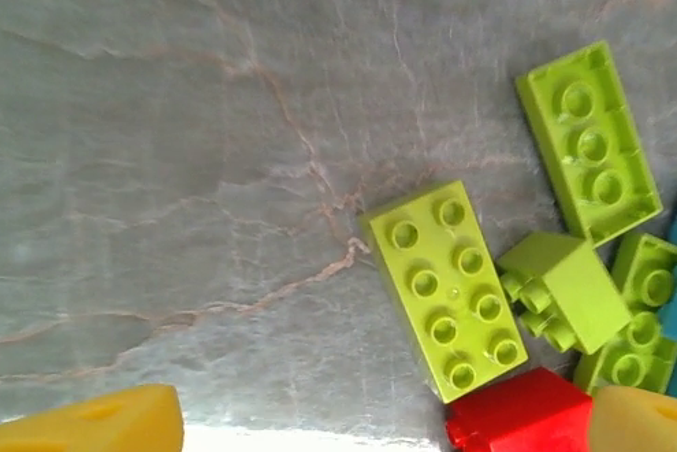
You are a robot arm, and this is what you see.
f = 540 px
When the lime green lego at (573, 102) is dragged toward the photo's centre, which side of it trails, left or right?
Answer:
right
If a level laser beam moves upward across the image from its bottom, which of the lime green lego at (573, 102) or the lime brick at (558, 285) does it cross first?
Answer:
the lime brick
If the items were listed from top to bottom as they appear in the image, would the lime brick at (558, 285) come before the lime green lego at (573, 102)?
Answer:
no
